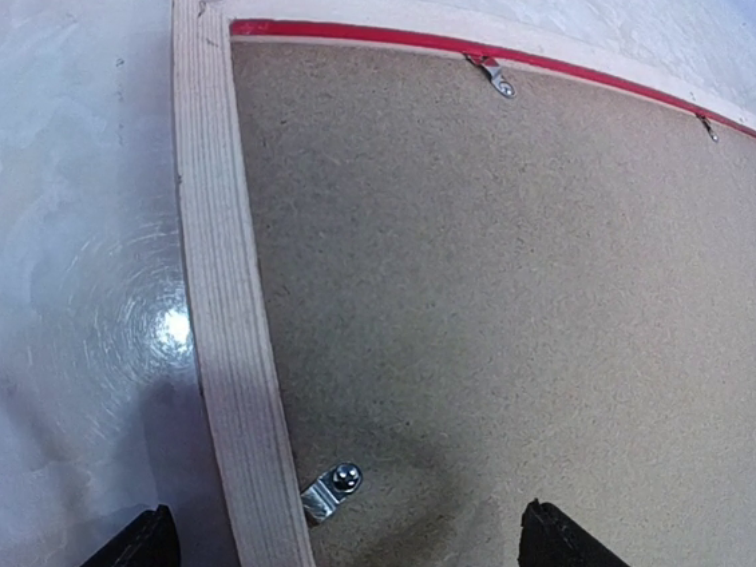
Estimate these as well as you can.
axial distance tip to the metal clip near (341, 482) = 1.1 cm
